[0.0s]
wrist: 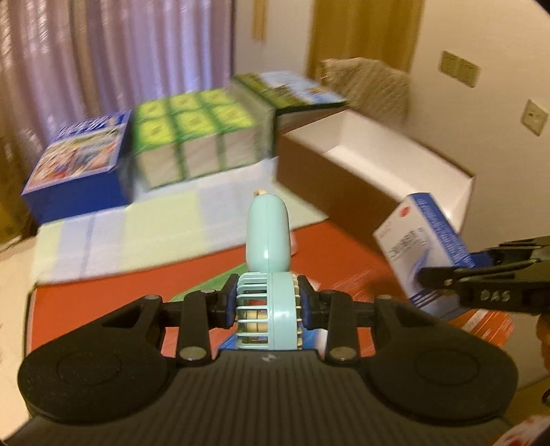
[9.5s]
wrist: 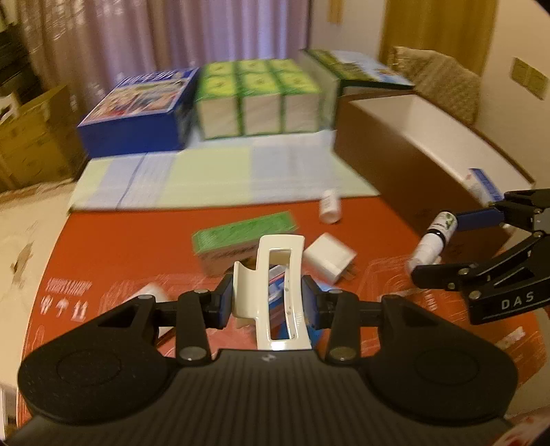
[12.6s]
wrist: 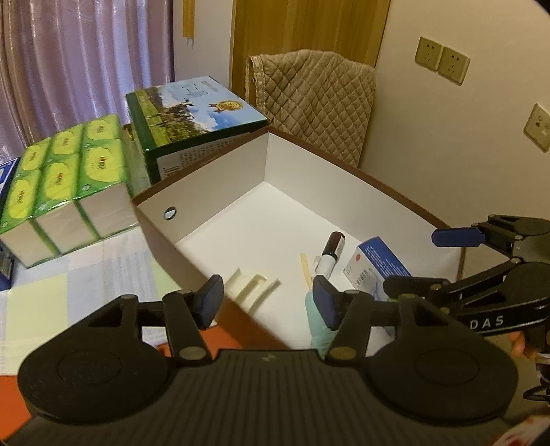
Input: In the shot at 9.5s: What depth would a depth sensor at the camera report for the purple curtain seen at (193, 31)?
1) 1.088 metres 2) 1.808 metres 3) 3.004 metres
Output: 1
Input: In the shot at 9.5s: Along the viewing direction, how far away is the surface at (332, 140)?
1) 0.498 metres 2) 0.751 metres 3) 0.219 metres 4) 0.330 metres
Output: 1
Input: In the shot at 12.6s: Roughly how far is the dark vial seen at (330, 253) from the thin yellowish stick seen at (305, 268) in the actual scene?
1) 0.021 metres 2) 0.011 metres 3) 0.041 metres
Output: 3
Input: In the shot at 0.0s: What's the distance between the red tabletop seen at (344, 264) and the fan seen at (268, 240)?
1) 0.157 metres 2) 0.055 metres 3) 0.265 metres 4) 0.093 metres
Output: 3
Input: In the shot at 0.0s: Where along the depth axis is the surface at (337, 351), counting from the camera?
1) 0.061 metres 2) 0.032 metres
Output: 1
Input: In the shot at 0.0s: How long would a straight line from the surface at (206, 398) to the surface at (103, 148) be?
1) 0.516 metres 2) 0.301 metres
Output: 1
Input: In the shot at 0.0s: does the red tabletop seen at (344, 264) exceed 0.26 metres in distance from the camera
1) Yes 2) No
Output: 1
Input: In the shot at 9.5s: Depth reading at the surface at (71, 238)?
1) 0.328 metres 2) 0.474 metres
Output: 1
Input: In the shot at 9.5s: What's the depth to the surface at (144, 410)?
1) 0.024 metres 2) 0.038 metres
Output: 2
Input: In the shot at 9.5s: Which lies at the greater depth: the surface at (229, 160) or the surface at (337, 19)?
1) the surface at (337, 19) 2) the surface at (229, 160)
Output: 1
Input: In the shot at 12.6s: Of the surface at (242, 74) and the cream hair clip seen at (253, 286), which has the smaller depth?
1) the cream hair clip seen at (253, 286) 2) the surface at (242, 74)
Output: 1
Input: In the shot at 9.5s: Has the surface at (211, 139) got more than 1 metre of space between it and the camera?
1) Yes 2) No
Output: 2
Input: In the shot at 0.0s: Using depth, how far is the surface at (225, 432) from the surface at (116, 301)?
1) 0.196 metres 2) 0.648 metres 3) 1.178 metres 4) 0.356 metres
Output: 4
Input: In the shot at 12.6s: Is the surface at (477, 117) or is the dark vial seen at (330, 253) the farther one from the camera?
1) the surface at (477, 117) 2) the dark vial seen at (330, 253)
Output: 1
